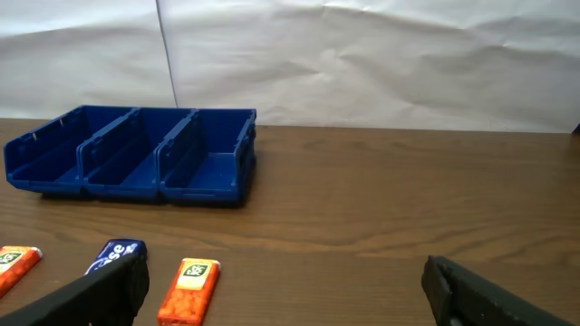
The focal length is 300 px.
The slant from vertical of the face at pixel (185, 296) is 83 degrees.
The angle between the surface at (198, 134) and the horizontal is 90 degrees.
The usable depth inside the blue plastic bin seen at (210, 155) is 3 in.
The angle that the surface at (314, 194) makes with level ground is 0 degrees.
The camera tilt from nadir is 60 degrees.
